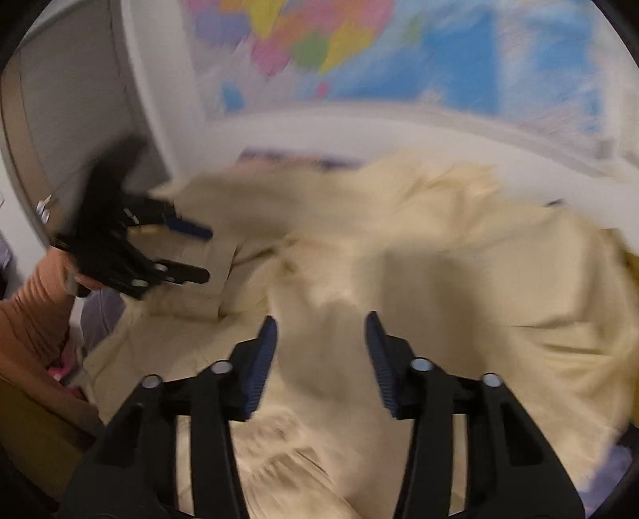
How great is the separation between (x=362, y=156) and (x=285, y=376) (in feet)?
1.217

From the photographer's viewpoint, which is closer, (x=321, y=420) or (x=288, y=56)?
(x=321, y=420)

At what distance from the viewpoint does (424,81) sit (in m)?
0.238

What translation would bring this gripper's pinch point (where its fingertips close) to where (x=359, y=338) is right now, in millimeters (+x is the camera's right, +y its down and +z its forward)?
(31, 28, 65)

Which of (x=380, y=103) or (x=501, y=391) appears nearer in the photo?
(x=501, y=391)

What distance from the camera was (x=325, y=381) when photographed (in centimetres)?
17.0

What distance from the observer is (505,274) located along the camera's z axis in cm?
18.0

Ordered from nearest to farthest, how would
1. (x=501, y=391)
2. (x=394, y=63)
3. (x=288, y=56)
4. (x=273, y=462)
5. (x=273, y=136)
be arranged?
1. (x=501, y=391)
2. (x=273, y=462)
3. (x=394, y=63)
4. (x=288, y=56)
5. (x=273, y=136)

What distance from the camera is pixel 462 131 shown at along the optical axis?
0.249 m

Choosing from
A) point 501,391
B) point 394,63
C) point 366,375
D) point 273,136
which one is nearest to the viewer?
point 501,391

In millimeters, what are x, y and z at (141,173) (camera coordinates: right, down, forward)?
(-1044, -510, 1098)

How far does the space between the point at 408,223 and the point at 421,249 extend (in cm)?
4.6

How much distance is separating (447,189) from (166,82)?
1.186 metres

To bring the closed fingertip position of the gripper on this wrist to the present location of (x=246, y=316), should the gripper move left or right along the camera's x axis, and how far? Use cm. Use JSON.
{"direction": "left", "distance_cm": 7.3}

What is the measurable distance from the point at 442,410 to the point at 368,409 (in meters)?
0.114

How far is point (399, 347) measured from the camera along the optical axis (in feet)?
0.287

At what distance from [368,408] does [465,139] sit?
0.323 metres

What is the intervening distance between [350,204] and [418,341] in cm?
20.7

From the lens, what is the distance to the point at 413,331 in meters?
0.191

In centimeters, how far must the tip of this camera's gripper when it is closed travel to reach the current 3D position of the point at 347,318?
8.6

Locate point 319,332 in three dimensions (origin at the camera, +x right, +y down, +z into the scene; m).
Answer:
(0.000, 0.062, 0.204)

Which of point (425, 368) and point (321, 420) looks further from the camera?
point (321, 420)

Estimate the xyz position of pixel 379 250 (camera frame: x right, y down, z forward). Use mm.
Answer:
(64, -10, 264)

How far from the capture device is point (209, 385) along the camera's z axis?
66 millimetres

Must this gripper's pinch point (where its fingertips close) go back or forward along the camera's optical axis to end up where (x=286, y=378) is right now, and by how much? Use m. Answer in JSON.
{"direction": "forward", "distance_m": 0.048}

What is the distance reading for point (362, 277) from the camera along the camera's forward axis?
0.242 metres

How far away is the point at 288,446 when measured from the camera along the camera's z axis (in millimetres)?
135
